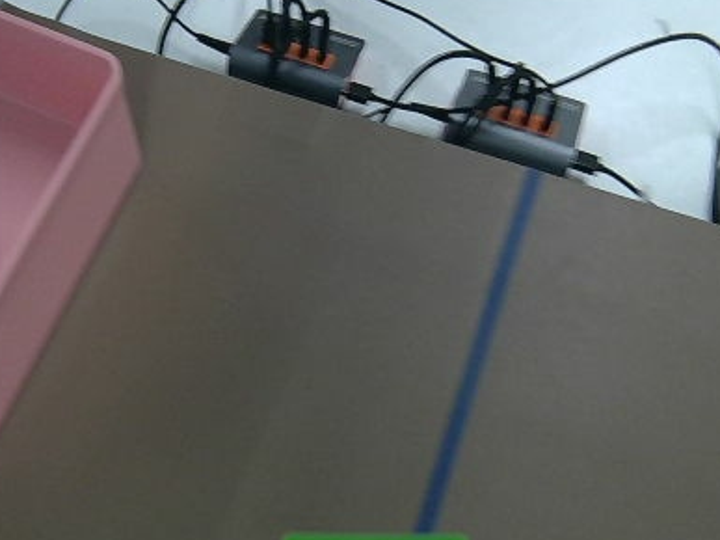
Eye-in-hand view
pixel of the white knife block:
Not in the image.
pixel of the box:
(17, 300)
